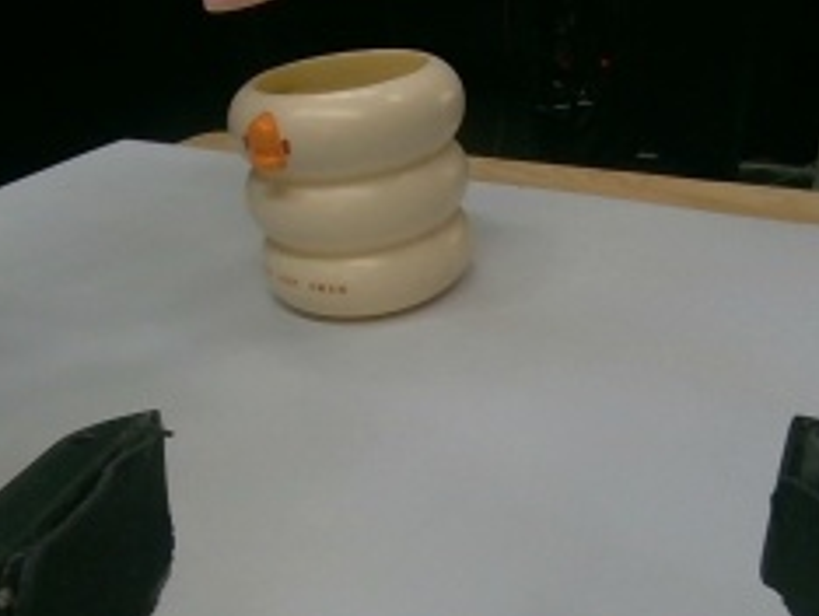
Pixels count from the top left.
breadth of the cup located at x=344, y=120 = 10 cm
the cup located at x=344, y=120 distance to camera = 30 cm
